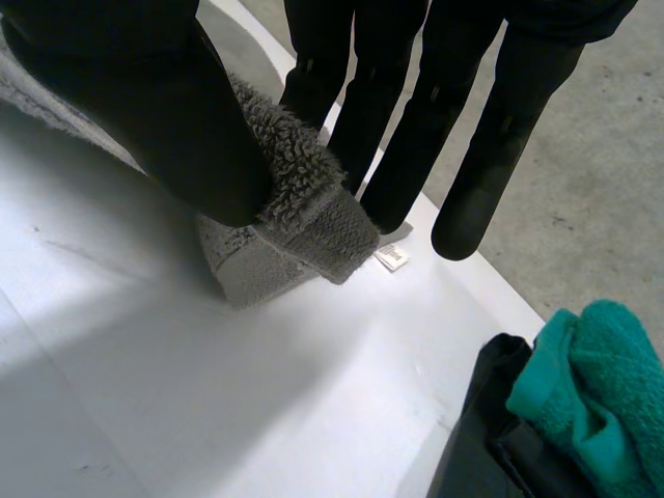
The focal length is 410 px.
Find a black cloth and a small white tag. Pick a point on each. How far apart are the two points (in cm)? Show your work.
Black cloth: at (488, 437), depth ~ 24.5 cm
Small white tag: at (393, 258), depth ~ 36.3 cm
Gap across the image ~ 11.1 cm
Depth gap = 36.3 - 24.5 = 11.8 cm
Total distance = sqrt(gap across the image**2 + depth gap**2) = sqrt(11.1**2 + 11.8**2) = 16.2 cm
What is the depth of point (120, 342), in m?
0.15
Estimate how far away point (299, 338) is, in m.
0.22
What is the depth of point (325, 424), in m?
0.19
